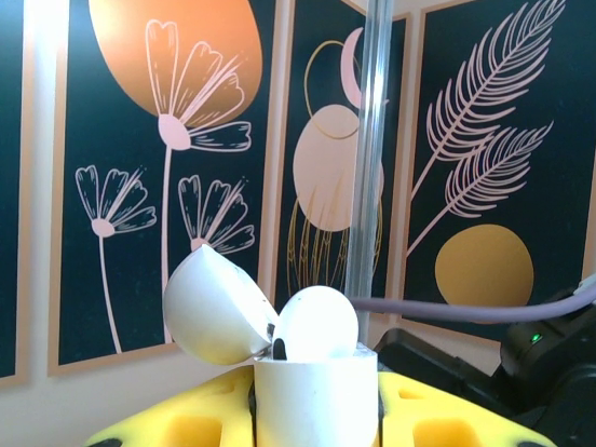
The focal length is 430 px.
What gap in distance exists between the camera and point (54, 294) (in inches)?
19.68

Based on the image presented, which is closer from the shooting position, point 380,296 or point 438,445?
point 438,445

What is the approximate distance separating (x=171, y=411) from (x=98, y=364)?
543 millimetres

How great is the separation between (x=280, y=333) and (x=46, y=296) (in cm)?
50.7

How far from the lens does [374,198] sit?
90.0 centimetres

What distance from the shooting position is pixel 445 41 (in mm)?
806

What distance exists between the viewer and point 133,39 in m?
0.55

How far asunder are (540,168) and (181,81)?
1.894 ft

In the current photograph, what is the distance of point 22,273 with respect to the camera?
18.72 inches

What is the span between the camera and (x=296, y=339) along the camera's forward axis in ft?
0.25

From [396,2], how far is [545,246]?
56.8cm

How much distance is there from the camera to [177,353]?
623 millimetres

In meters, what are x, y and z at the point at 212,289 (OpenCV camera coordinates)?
(-0.018, 0.014, 0.088)

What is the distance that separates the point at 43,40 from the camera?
0.48 meters

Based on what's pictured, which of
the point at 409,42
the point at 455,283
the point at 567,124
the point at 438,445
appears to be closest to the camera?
the point at 438,445

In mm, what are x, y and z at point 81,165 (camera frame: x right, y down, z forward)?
(-255, -68, 513)

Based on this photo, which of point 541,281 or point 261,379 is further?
point 541,281
